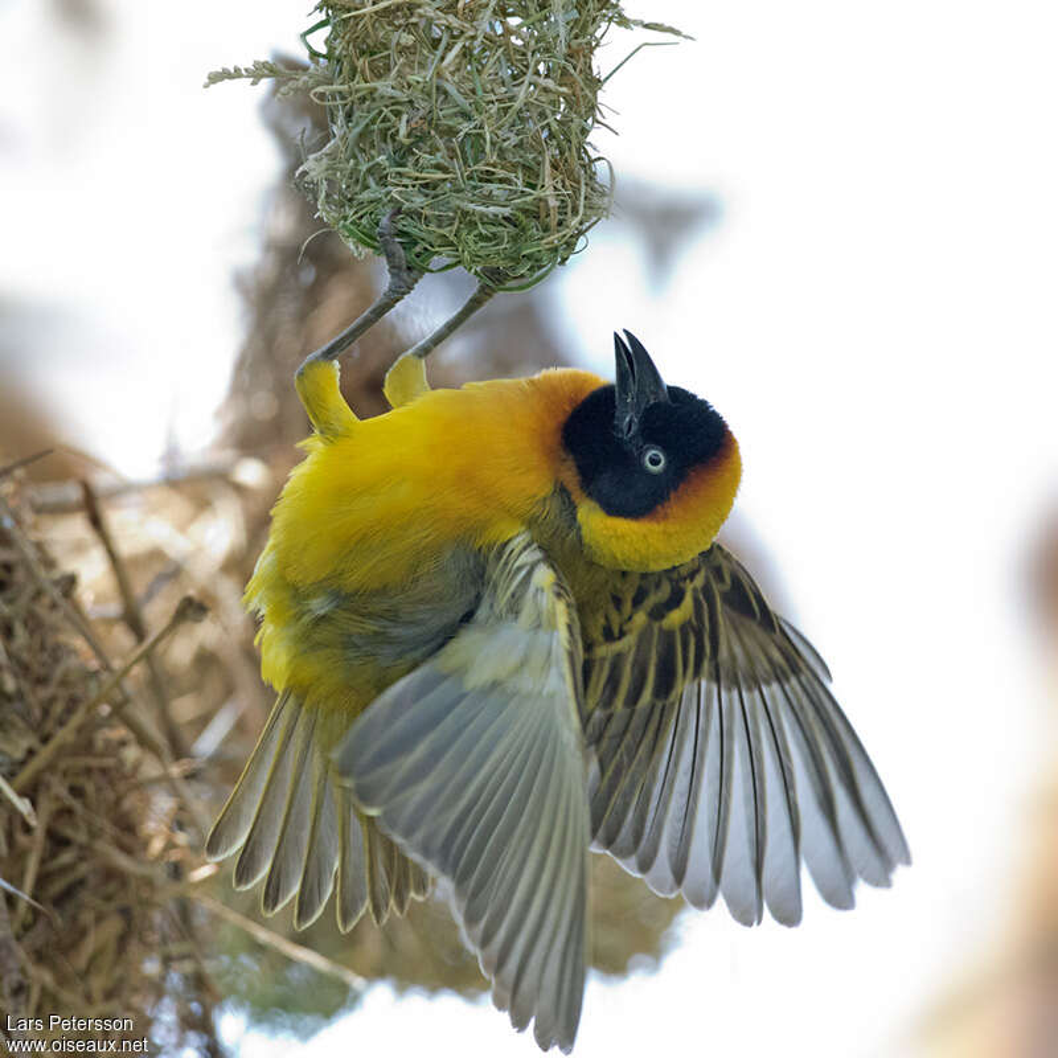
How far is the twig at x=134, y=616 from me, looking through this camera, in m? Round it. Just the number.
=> 0.32
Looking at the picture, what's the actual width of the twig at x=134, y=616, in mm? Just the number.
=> 3
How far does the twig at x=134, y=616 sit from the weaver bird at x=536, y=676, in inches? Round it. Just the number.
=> 4
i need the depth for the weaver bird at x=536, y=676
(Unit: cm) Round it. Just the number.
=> 25
